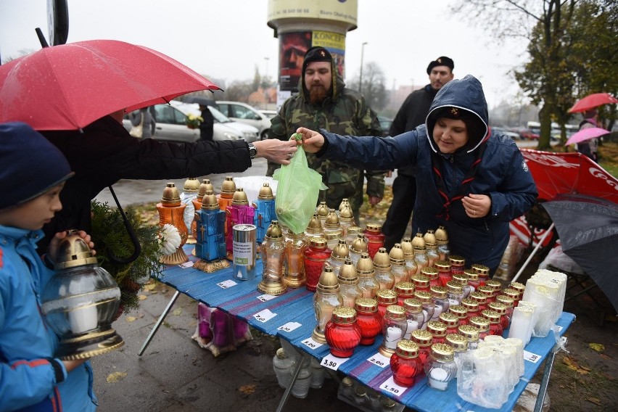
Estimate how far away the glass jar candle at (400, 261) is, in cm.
203.3
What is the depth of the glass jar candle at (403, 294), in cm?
177.5
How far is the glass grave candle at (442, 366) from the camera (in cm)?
145.1
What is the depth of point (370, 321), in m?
1.679
